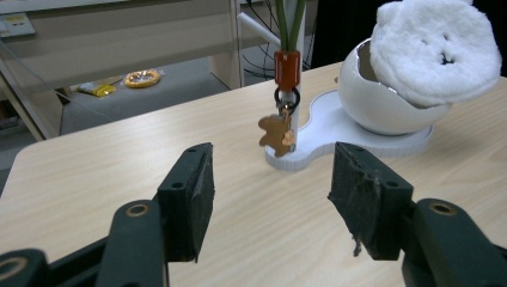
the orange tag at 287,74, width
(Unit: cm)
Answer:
2.3 centimeters
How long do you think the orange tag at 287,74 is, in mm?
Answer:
38 millimeters
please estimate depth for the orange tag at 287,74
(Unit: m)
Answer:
0.248 meters
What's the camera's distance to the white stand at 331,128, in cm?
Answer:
34.7 centimeters
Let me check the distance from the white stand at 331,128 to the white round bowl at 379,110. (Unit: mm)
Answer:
70 millimeters
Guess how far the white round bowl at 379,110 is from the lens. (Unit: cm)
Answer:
29.0 centimeters
